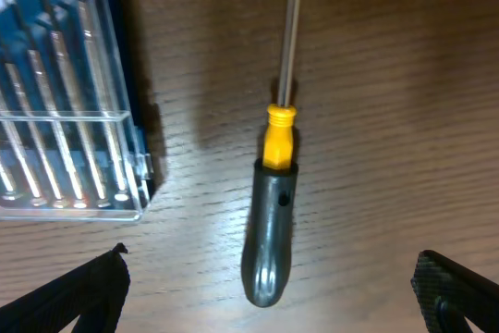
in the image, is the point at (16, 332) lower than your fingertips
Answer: yes
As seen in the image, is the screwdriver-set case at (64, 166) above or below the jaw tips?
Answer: above
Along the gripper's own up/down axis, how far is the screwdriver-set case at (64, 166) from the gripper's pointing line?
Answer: up: 2.0 cm
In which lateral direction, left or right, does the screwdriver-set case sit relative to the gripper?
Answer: left
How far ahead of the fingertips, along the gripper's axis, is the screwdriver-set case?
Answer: ~3.9 cm
